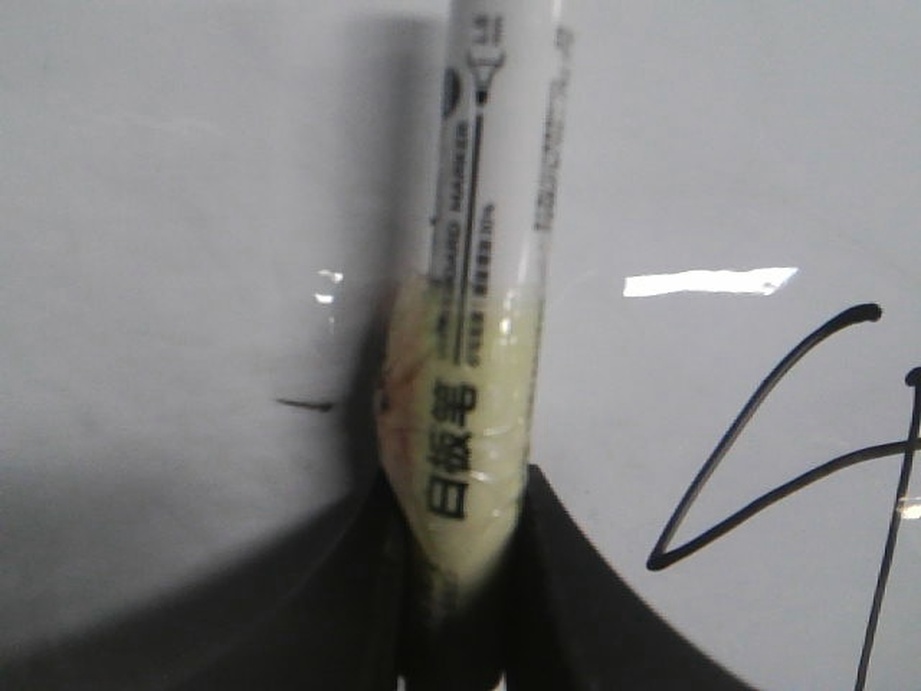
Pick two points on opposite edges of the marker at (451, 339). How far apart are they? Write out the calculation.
Actual span ≈ 2.2 cm
Edge pixels: (388, 333), (537, 349)
Span in pixels = sqrt((537 - 388)^2 + (349 - 333)^2) = 150 px
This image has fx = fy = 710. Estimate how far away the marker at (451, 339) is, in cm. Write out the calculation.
Distance from the camera = focal length * actual span / span in pixels = 710 * 2.2 / 150 = 10.4 cm
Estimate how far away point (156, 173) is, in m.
0.100
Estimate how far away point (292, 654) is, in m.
0.065
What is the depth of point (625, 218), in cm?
12.8
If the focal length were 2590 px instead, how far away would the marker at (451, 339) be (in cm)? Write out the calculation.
Distance from the camera = focal length * actual span / span in pixels = 2590 * 2.2 / 150 = 38.0 cm
